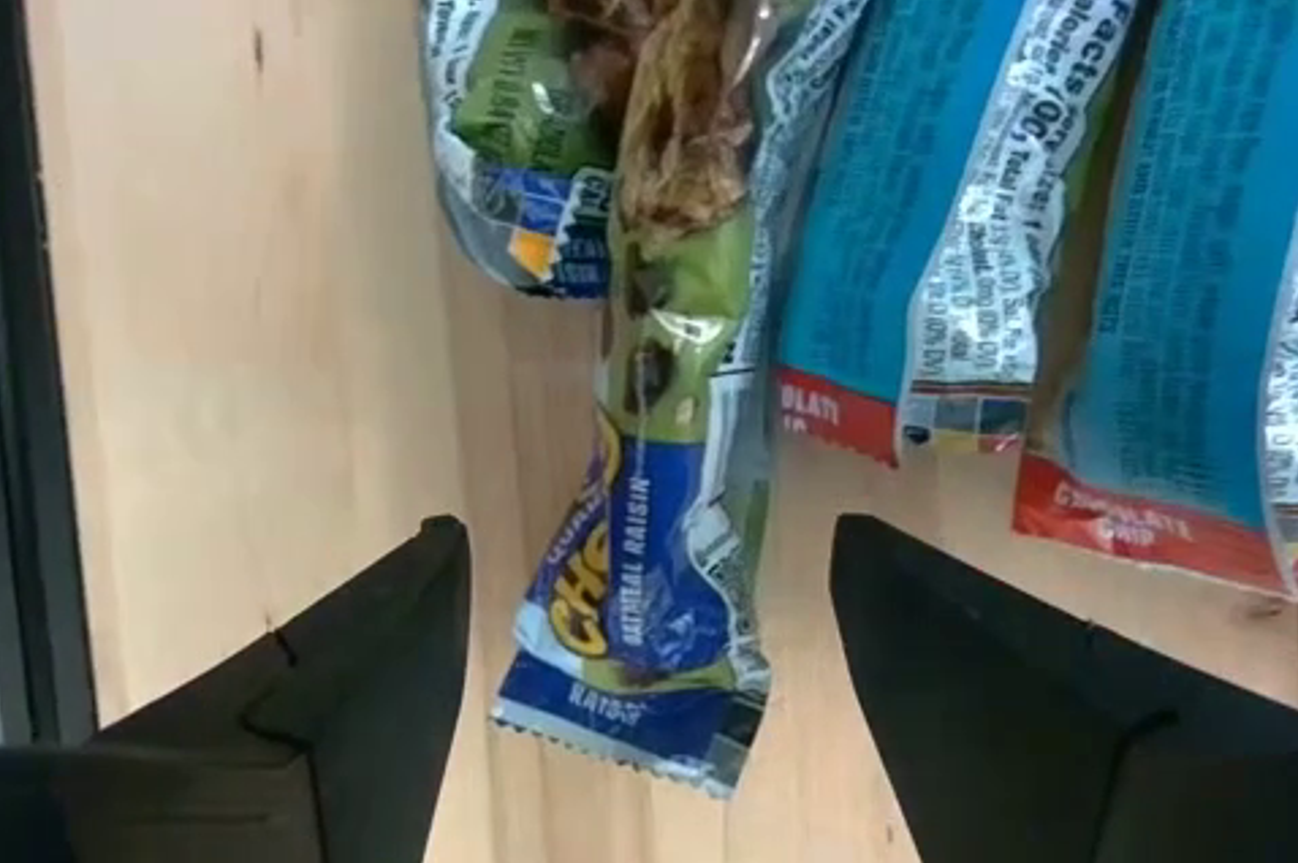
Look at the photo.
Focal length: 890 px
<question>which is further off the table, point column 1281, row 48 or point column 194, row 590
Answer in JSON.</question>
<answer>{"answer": "point column 1281, row 48"}</answer>
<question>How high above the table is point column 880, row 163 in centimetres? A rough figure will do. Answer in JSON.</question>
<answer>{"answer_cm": 2}</answer>
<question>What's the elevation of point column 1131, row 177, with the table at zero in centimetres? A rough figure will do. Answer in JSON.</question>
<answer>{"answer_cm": 2}</answer>
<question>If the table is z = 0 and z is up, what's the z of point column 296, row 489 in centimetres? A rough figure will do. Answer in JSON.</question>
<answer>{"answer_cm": 0}</answer>
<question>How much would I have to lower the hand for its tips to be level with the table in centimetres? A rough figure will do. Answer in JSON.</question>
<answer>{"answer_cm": 2}</answer>
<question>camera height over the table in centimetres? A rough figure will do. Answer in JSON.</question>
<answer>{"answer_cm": 13}</answer>
